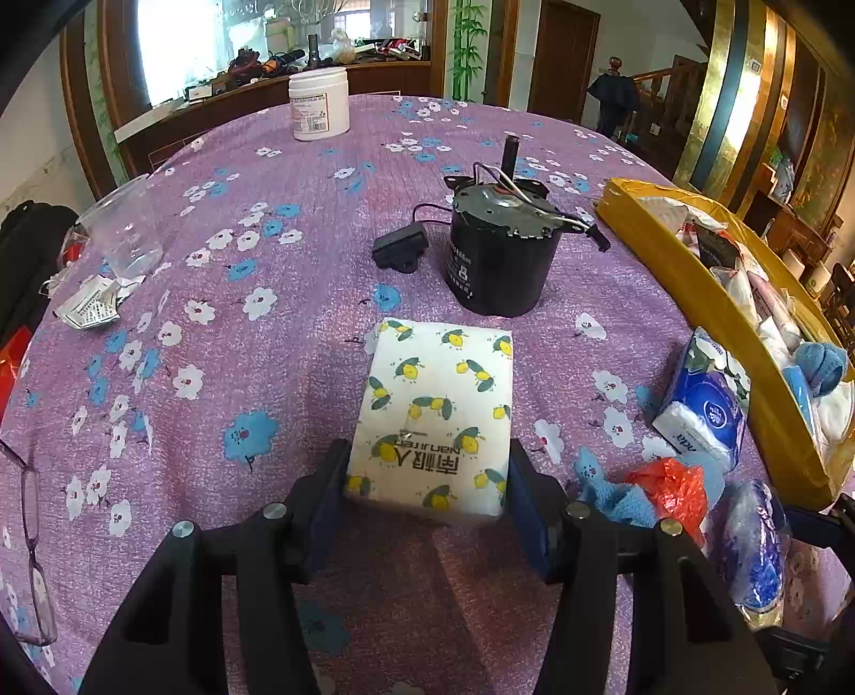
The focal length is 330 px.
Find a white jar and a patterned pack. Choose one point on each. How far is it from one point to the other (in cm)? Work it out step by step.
White jar: pixel (316, 92), depth ≈ 31.2 cm
Patterned pack: pixel (432, 440), depth ≈ 10.5 cm
Difference across the image ≈ 41.2 cm
Depth difference = 31.2 - 10.5 = 20.7 cm
Total distance = sqrt(difference across the image^2 + depth difference^2) = sqrt(41.2^2 + 20.7^2) = 46.1 cm
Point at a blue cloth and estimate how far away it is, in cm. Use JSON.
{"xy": [624, 503], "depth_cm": 9.0}
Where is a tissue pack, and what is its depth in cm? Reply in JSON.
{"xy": [701, 416], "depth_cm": 11.3}
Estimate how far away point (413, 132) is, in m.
0.38
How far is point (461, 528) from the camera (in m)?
0.11
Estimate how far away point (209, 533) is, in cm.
6.6
